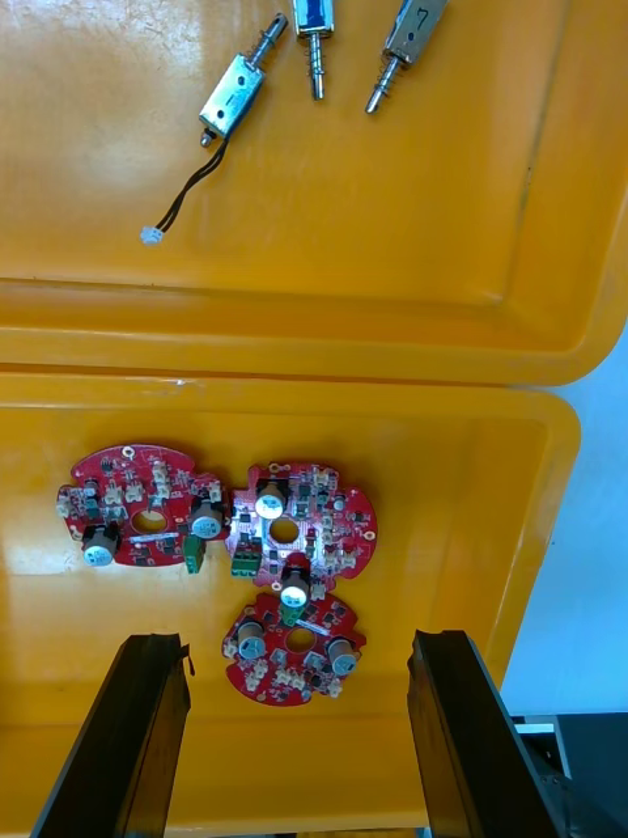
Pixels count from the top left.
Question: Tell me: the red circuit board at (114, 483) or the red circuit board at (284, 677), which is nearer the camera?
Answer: It looks like the red circuit board at (114, 483) is nearer.

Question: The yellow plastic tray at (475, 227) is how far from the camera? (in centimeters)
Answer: 25.0 centimeters from the camera.

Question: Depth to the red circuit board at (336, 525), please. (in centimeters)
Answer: The red circuit board at (336, 525) sits about 29.4 centimeters away.

